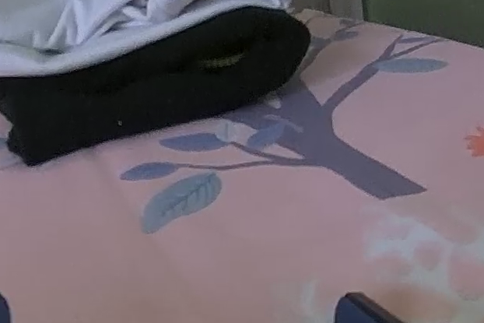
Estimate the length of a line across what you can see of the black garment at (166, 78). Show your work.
Physical size: about 16.8 cm
Edges: (10, 123), (309, 38)
Size in pixels = sqrt((309 - 10)^2 + (123 - 38)^2) = 311 px
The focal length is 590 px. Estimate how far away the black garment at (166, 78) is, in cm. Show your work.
Depth = focal length * physical size / size in pixels = 590 * 16.8 / 311 = 31.9 cm
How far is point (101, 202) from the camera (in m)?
0.257
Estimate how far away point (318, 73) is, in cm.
34.4
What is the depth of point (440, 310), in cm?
16.0
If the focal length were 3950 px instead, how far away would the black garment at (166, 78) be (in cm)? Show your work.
Depth = focal length * physical size / size in pixels = 3950 * 16.8 / 311 = 213.4 cm
